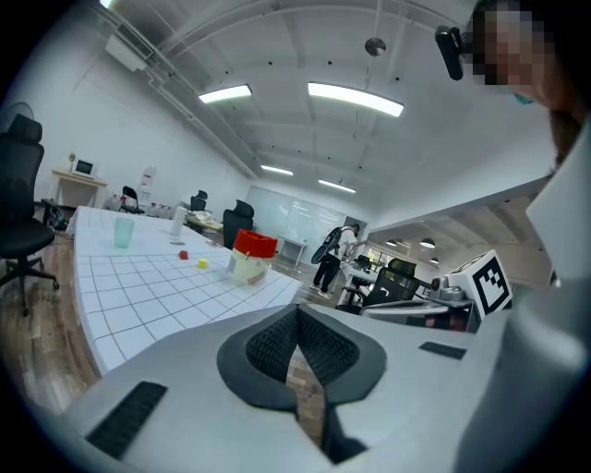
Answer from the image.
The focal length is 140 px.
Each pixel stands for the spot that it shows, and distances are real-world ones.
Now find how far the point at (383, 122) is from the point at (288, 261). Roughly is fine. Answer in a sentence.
The distance of the point at (288, 261) from the point at (383, 122) is about 4.8m.
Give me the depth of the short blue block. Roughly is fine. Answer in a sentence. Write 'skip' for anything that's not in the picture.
skip
